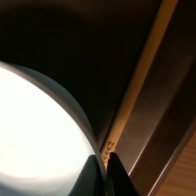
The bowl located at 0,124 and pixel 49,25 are 7.0cm apart.
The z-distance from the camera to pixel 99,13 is 10.7cm.
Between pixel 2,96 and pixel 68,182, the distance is 7.0cm.
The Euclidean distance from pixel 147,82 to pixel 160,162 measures 6.0cm.
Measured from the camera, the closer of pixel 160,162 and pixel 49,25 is pixel 49,25.
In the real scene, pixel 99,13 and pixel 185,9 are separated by 4.8cm, point to point.
